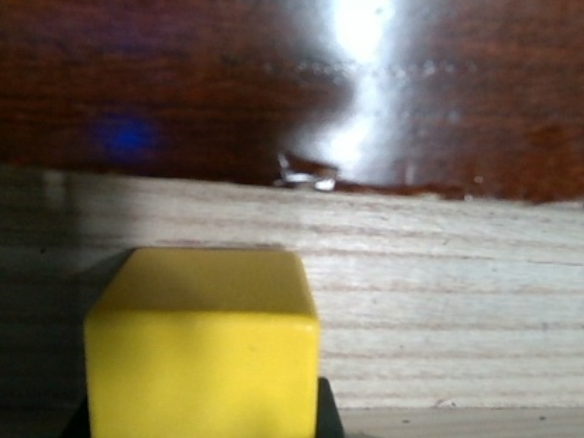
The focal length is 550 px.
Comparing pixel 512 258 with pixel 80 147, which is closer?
pixel 80 147

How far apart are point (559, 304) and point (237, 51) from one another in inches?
6.73

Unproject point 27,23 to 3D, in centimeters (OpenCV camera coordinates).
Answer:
(-3.1, -2.3, 6.2)

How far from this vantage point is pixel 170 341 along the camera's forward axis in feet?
0.38

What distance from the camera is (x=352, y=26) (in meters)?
0.07

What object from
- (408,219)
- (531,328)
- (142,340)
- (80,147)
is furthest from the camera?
(531,328)

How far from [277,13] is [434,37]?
0.02 metres

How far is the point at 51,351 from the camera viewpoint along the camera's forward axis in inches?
6.33

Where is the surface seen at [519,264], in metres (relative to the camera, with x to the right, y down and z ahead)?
(0.076, 0.015, 0.189)

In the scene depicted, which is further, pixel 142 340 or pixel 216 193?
pixel 216 193

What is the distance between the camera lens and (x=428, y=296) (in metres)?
0.18

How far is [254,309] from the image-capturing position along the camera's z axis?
121 millimetres

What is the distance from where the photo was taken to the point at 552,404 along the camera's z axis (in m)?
0.21

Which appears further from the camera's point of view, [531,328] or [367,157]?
[531,328]

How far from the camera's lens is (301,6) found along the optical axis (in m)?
0.07

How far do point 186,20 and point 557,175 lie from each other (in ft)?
0.19

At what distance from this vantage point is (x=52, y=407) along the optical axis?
16.5 centimetres

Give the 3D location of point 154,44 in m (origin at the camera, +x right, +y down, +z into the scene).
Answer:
(-0.017, -0.021, 0.065)

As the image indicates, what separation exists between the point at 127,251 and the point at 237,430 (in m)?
0.07

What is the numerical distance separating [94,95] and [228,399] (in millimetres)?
78

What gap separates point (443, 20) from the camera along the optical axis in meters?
0.07

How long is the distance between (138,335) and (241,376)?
0.078 feet

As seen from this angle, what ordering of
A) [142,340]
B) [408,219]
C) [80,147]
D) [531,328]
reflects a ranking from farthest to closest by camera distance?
[531,328], [408,219], [142,340], [80,147]
